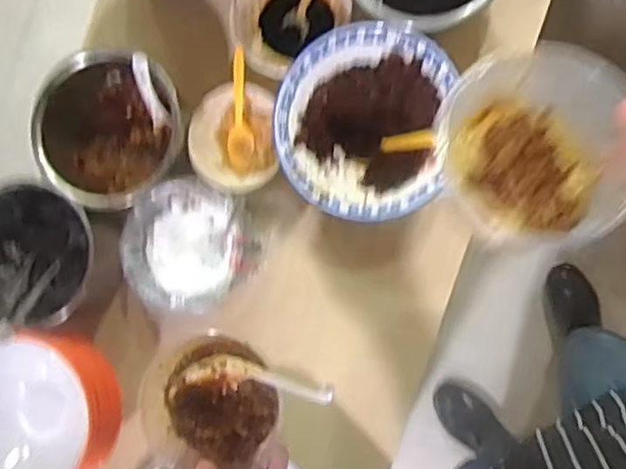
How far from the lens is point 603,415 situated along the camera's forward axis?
68.7cm

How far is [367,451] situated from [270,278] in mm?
217

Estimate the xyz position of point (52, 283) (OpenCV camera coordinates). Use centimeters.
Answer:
(-27.6, 5.2, 72.4)

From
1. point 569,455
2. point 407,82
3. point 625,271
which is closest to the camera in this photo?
point 569,455

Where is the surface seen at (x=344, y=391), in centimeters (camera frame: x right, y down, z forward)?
(3.5, 17.2, 73.4)

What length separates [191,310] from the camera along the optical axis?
0.698 meters

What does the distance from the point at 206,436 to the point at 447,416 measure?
0.978m

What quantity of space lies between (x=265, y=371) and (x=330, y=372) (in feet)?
0.822

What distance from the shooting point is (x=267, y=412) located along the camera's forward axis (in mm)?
518

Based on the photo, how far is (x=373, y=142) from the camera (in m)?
0.712

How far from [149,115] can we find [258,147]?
130mm

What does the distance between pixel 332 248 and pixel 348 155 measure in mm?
106

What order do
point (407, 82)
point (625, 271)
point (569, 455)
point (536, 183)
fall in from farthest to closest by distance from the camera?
point (625, 271) → point (407, 82) → point (569, 455) → point (536, 183)

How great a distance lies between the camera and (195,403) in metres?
0.528

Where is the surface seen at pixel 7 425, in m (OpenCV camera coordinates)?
(-0.320, 0.202, 0.719)

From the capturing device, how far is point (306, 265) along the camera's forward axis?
2.476 ft

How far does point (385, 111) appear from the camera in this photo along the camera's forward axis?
2.292ft

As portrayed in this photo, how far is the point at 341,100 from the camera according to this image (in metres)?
0.699

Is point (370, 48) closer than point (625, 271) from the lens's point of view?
Yes

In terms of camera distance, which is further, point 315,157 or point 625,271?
point 625,271

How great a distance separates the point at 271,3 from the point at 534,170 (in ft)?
1.416

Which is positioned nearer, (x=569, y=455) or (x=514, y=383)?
(x=569, y=455)

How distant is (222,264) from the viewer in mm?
738
